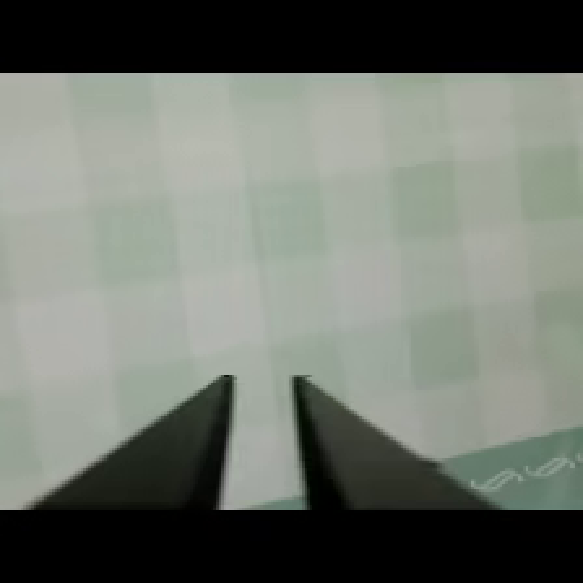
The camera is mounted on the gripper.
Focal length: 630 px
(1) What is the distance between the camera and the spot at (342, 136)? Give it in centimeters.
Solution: 33.0 cm
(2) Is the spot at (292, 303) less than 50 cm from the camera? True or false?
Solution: True
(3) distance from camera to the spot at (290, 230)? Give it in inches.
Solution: 12.8 in
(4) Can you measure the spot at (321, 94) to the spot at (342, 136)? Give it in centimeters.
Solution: 2.4 cm
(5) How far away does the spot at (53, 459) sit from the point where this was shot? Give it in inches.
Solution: 11.8 in
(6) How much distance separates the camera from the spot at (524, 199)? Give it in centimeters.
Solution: 35.6 cm
